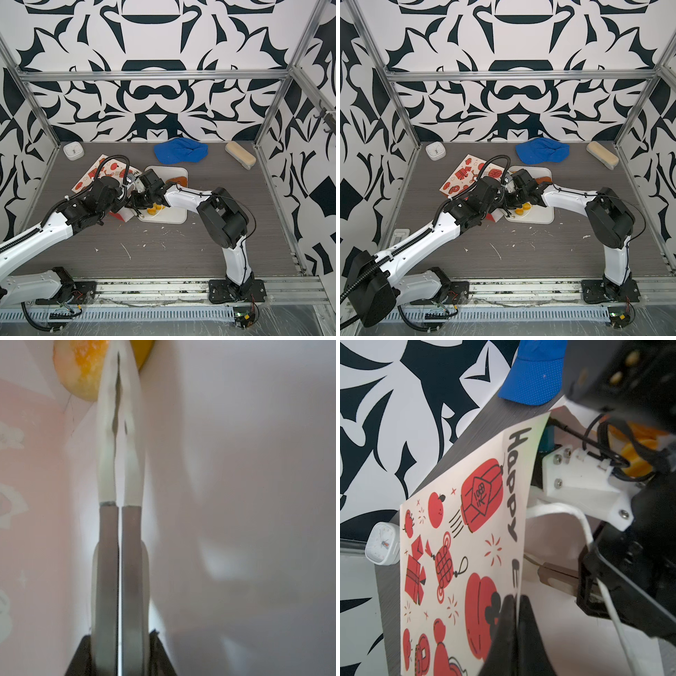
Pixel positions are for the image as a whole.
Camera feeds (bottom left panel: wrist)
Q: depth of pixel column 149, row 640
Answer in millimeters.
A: About 86 millimeters.
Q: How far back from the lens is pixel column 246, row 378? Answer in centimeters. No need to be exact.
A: About 9 centimeters.
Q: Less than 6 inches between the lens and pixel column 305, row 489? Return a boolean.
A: True
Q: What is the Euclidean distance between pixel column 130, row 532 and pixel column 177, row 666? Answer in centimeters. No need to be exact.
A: About 8 centimeters.
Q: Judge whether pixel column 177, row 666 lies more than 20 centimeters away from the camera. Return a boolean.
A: False
